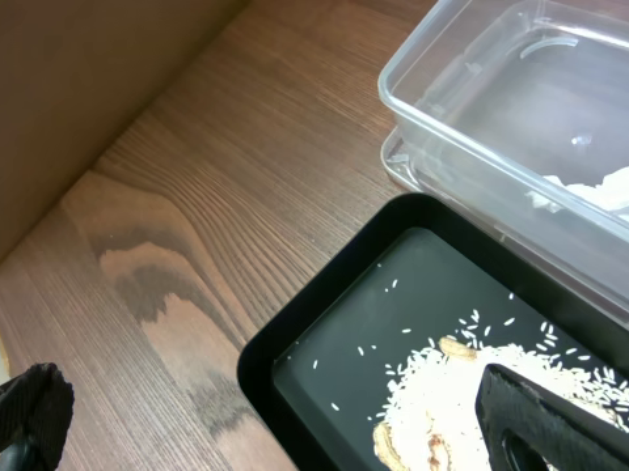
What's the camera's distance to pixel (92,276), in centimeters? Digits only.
41.8
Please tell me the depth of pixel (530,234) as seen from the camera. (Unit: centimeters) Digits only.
29.4
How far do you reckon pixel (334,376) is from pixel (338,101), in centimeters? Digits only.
24.9
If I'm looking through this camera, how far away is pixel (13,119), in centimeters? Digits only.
40.1
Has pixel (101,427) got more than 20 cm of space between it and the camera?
Yep
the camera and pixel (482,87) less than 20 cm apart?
Nope
